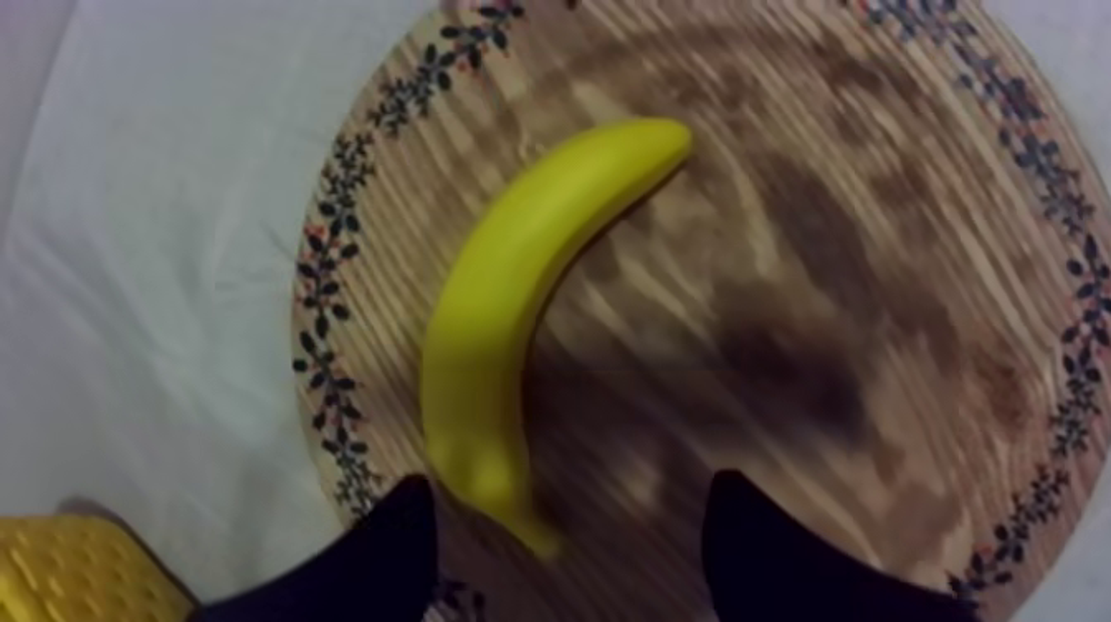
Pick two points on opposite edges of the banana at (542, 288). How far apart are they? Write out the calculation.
Real size ≈ 14.3 cm
Edges: (471, 508), (595, 127)
Size in pixels = sqrt((595 - 471)^2 + (508 - 127)^2) = 401 px
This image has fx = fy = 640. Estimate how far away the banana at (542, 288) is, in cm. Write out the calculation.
Depth = focal length * real size / size in pixels = 640 * 14.3 / 401 = 22.8 cm
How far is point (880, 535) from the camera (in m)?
0.21
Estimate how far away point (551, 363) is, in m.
0.24
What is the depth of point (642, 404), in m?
0.23
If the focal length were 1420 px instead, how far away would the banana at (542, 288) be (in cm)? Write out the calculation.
Depth = focal length * real size / size in pixels = 1420 * 14.3 / 401 = 50.6 cm
